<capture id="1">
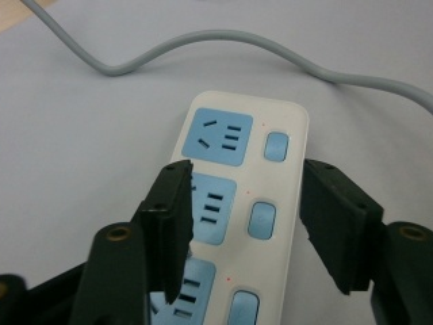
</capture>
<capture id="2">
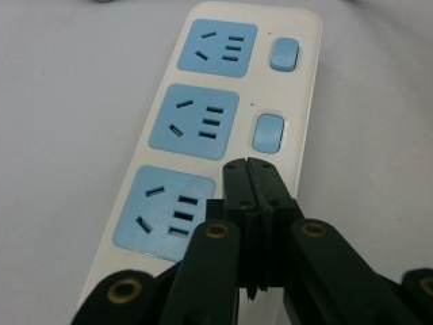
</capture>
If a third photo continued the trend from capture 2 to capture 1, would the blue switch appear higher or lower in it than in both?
lower
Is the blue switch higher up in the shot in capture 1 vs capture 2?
no
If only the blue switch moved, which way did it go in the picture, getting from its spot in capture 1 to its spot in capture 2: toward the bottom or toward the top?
toward the top
